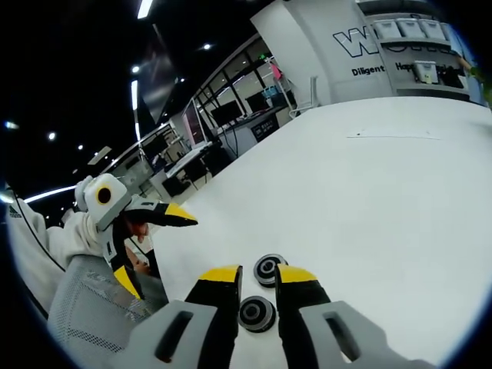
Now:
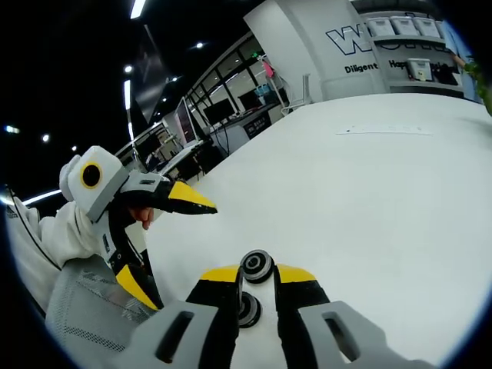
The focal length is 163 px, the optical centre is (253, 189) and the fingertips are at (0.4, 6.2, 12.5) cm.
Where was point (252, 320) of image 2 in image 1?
[267, 325]
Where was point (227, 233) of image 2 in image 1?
[233, 234]
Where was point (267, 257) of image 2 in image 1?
[282, 261]
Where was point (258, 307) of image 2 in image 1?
[273, 311]
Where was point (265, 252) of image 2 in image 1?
[280, 256]
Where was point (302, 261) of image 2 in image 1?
[308, 263]
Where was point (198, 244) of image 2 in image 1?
[206, 246]
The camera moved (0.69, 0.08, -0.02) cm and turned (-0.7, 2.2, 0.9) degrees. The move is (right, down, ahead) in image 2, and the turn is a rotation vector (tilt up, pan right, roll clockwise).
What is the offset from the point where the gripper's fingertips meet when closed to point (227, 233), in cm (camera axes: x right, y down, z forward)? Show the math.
Match in image 1: (233, 234)
Lens distortion: small
Without the rotation = (233, 234) rotated by (0.7, -2.2, -0.9) degrees = (227, 232)
Shift in y = 232 - 233 = -1 px, too small to triangulate
Estimated depth ≈ 28.5 cm
Right of the camera ≈ -4.6 cm
Down from the camera ≈ 8.0 cm
From the fingertips = (right, down, depth) - fingertips = (-4.6, 8.0, 28.5) - (0.4, 6.2, 12.5) = (-5.0, 1.8, 16.0) cm
Would the fingertips close on that exact spot? no
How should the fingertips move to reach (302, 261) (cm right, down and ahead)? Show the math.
Match in image 1: (308, 263)
Lens distortion: too large to triangulate
Estimated depth ≈ 17.6 cm
Right of the camera ≈ 5.9 cm
Down from the camera ≈ 8.7 cm
From the fingertips = (right, down, depth) - fingertips = (5.9, 8.7, 17.6) - (0.4, 6.2, 12.5) = (5.5, 2.5, 5.1) cm
Would the fingertips close on that exact spot? no
